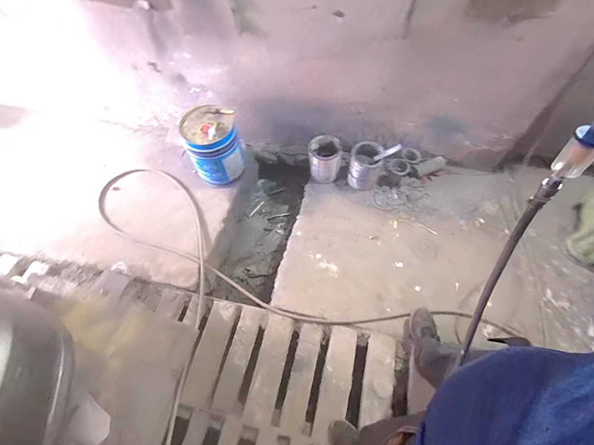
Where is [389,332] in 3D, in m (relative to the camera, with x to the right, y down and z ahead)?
(0.402, 0.478, 1.301)

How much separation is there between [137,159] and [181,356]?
1379mm

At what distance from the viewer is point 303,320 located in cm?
134.9

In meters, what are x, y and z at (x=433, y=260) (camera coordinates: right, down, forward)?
(0.673, 0.188, 1.473)

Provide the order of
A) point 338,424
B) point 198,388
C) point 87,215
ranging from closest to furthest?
1. point 338,424
2. point 198,388
3. point 87,215

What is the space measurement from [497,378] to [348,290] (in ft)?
3.558

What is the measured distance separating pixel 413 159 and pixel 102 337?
1835mm

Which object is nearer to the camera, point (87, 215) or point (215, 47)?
point (215, 47)

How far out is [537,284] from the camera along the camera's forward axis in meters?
1.460

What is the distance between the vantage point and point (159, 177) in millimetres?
1793

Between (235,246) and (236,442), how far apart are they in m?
0.931

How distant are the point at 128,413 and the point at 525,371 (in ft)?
4.663

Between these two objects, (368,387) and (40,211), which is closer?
(368,387)

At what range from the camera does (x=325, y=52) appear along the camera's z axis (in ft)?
4.620

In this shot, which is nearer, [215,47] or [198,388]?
[198,388]

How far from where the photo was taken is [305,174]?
2024 mm

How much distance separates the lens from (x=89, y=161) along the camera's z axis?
2031 mm

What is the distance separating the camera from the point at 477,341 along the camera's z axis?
1.270m

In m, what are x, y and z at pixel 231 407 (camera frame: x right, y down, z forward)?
(-0.270, 0.763, 1.232)

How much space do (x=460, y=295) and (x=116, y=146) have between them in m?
2.318

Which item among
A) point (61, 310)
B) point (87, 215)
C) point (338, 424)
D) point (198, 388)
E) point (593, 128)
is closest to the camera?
point (593, 128)

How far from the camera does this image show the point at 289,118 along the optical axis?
1744 mm

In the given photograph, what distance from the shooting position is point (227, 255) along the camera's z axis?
173.2cm
